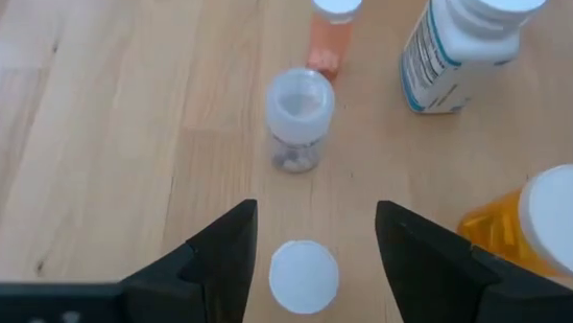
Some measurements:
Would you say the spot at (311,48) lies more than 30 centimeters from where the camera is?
no

